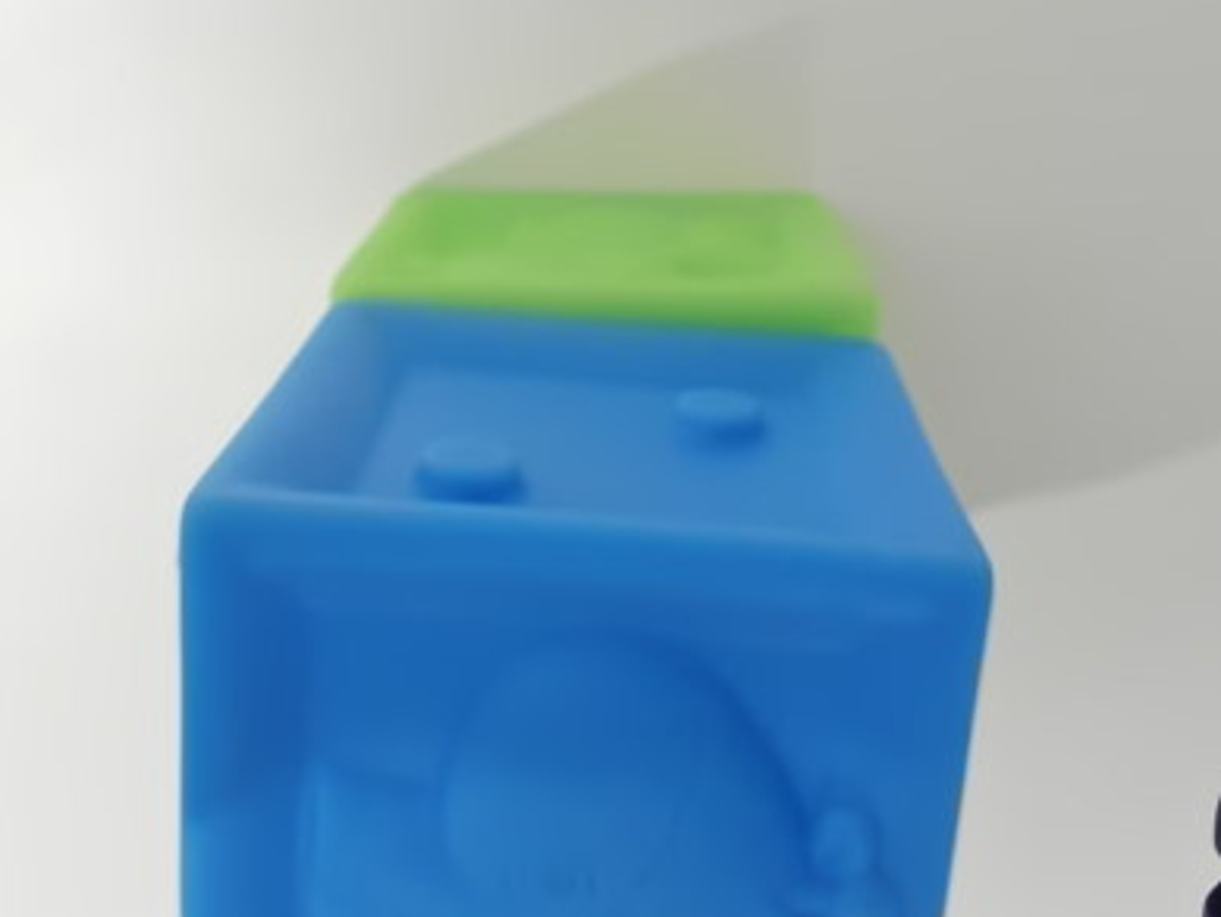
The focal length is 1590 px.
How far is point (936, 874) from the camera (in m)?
0.11
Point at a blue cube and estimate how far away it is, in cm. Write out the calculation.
Position in the image: (585, 623)
Edges: (186, 722), (968, 722)
Apparent size = 968 - 186 = 782 px
Real size ≈ 5.3 cm
Distance = focal length · real size / apparent size = 1590 · 5.3 / 782 = 10.8 cm
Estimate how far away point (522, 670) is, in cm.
11.0
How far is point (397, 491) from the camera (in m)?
0.11
